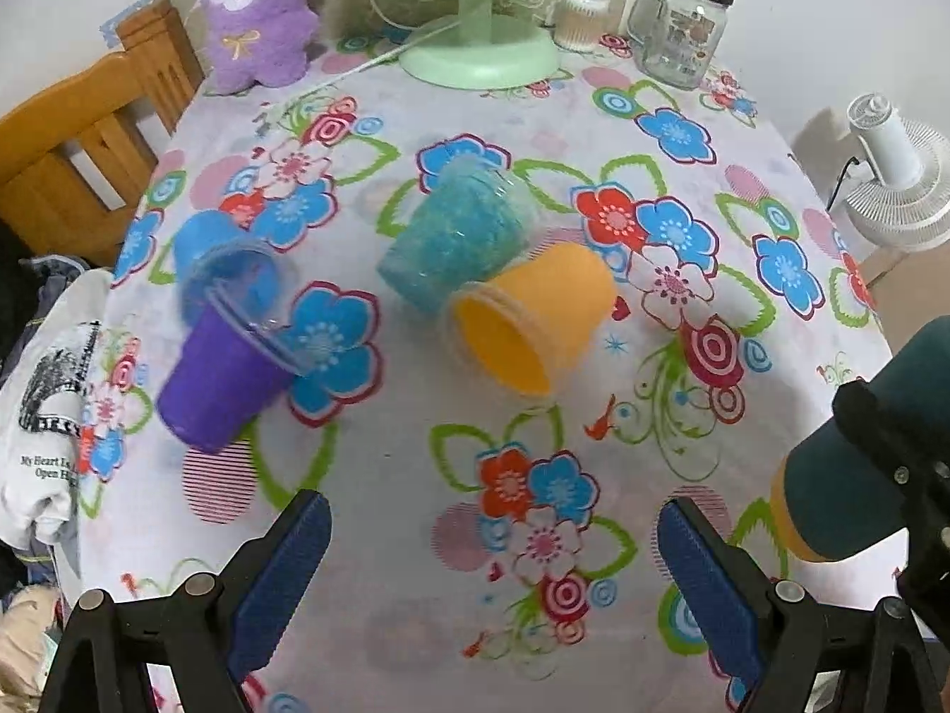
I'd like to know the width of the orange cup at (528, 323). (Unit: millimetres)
61
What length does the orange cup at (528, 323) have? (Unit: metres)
0.090
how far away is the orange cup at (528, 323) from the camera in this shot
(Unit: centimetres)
19.0
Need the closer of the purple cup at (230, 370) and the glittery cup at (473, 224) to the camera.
purple cup
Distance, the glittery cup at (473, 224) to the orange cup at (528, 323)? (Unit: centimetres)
7.1
